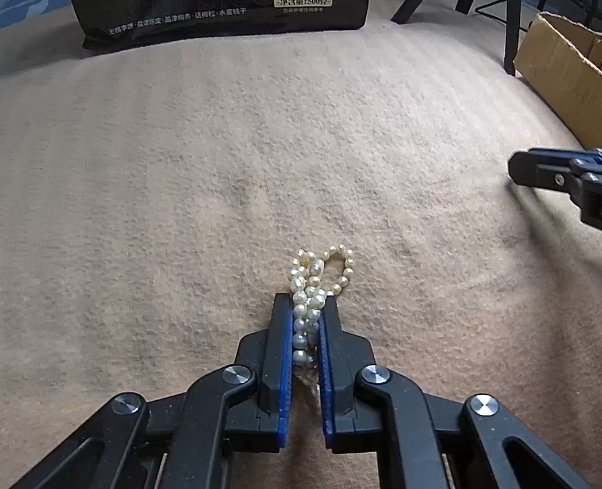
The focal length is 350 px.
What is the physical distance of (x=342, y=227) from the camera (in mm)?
152

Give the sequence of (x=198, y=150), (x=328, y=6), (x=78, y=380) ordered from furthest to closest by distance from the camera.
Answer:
1. (x=328, y=6)
2. (x=198, y=150)
3. (x=78, y=380)

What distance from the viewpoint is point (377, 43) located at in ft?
0.80

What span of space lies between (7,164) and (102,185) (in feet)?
0.25

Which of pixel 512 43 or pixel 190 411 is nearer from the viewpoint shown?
pixel 190 411

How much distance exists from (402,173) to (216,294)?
0.350ft

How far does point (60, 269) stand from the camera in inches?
5.00

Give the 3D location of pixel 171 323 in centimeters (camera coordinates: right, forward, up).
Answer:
(-4.8, 12.3, -3.0)

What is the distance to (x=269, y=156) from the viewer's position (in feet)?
0.56

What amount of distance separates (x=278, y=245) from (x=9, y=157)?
17.2 centimetres

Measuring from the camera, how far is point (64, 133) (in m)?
0.17

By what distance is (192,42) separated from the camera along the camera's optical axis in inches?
8.79

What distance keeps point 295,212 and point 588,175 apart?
125mm

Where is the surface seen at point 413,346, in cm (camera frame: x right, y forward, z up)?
(4.3, 12.7, -3.9)

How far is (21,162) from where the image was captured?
0.15 meters

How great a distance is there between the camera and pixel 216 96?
191 millimetres

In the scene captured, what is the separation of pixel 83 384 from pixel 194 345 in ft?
0.15

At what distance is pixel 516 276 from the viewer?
0.15 m

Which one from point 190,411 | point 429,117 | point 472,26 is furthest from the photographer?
point 472,26

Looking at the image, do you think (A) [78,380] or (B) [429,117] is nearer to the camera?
(A) [78,380]

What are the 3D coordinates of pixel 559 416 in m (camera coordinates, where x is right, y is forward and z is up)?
(0.112, 0.111, -0.078)

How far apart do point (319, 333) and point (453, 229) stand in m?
0.09

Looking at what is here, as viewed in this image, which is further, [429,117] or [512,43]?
[512,43]
